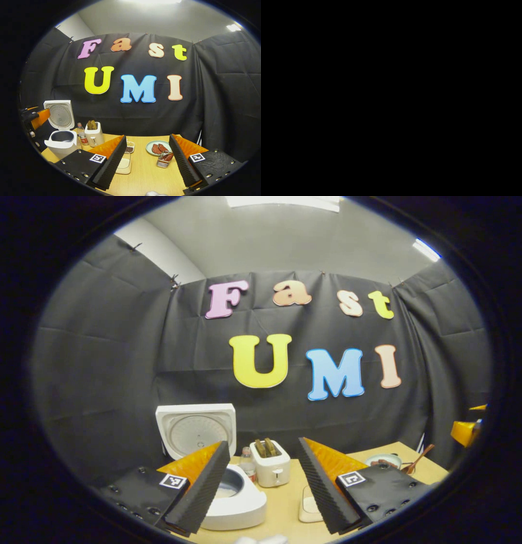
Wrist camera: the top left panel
Quick one: the plate @ x=150, y=144 or the spot at pixel x=195, y=134, which is farther out from the camera? Format: JSON
=> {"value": "spot at pixel x=195, y=134"}
Find out if the spot at pixel x=185, y=45 is farther than 0.6 metres from the camera
Format: JSON
=> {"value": true}
nearer the camera? the spot at pixel x=94, y=41 or the spot at pixel x=213, y=97
Format: JSON
=> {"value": "spot at pixel x=213, y=97"}
At what distance from the camera does the spot at pixel x=105, y=62 appear, in m? Format: JSON
=> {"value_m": 0.805}
Give me the range from the camera to the spot at pixel x=91, y=115. (Unit: m) Format: JSON
=> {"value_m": 0.822}
What's the distance to the spot at pixel x=89, y=101 from the camera position, in m? Format: JSON
=> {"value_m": 0.817}
